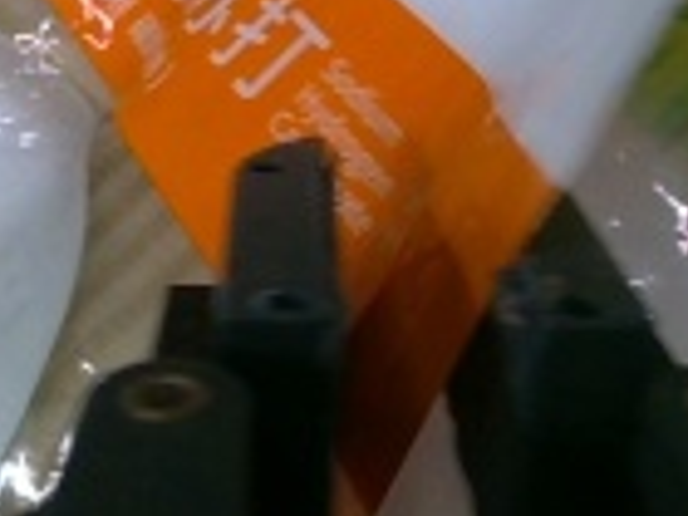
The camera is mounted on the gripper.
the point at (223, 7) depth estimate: 128 mm
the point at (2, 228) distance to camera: 146 mm
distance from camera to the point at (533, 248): 86 mm
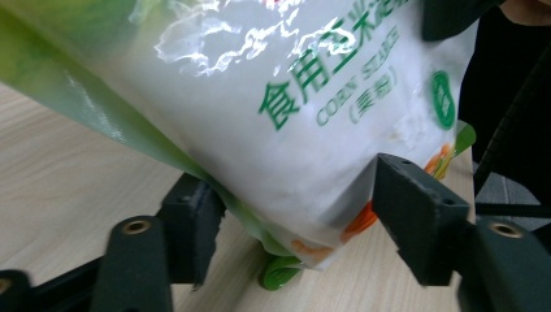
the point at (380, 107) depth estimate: 98 mm
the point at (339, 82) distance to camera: 88 mm
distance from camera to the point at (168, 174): 168 mm
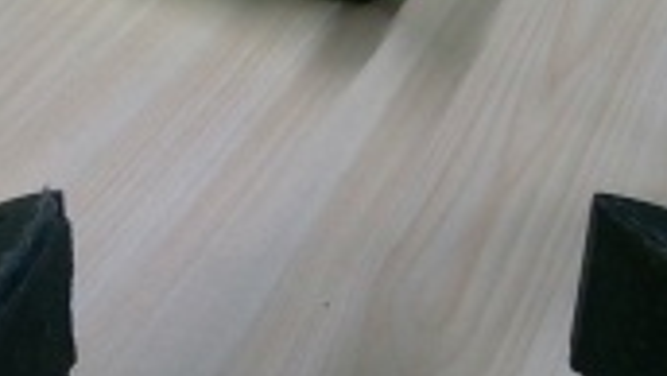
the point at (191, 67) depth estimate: 243 mm
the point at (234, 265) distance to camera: 198 mm
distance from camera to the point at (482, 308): 200 mm
